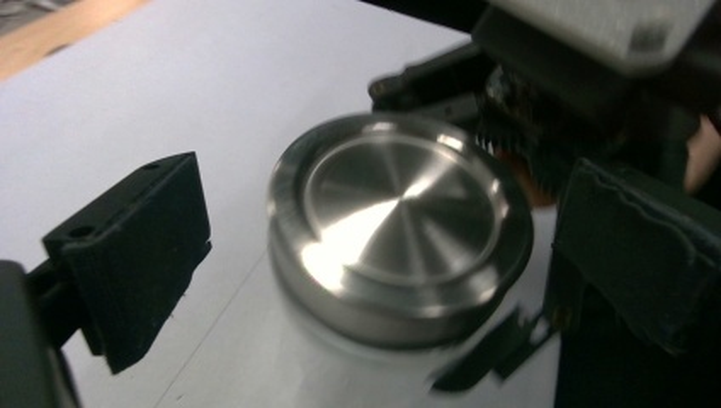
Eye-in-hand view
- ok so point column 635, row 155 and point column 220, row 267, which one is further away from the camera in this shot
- Point column 220, row 267
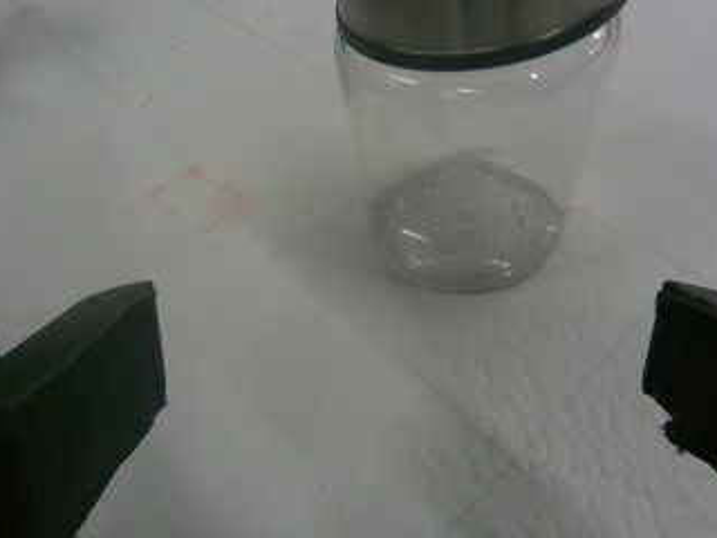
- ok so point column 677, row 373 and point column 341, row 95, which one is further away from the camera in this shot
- Point column 341, row 95
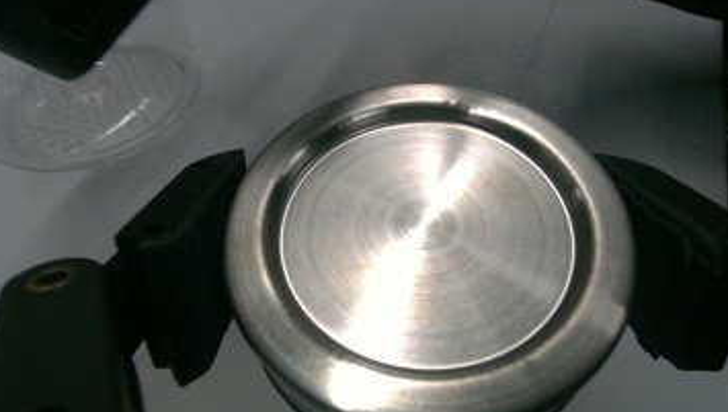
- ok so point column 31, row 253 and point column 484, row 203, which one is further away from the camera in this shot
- Point column 31, row 253
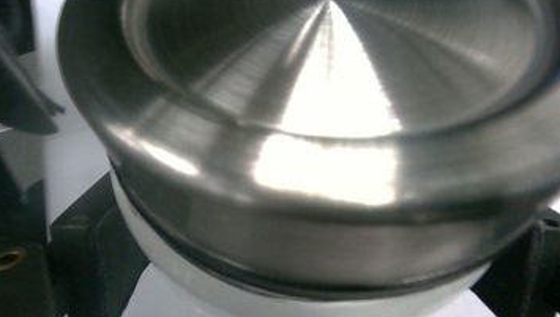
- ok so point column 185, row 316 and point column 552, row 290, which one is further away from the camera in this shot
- Point column 185, row 316
